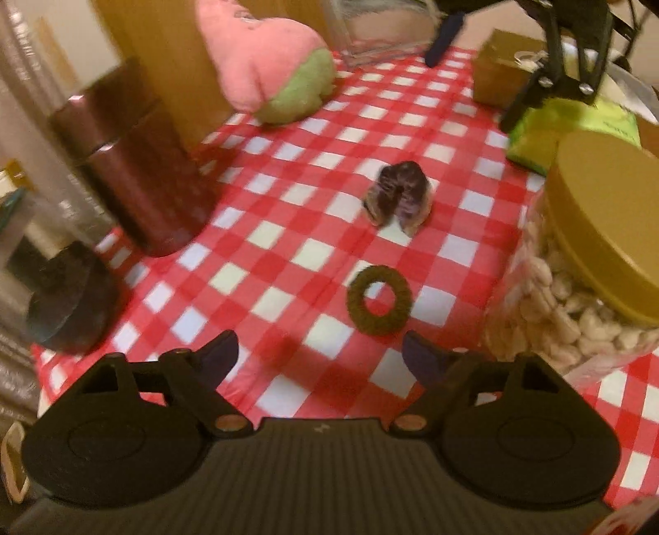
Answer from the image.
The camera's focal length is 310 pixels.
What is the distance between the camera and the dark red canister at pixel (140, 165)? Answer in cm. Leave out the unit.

23.3

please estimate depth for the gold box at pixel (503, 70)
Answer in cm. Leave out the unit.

27.3

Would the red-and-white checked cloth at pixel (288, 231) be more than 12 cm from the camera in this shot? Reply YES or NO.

YES.

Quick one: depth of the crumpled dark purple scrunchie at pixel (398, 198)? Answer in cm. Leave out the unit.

24.0

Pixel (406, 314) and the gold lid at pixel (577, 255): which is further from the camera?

pixel (406, 314)

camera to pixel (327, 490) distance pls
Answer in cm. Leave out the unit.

4.0

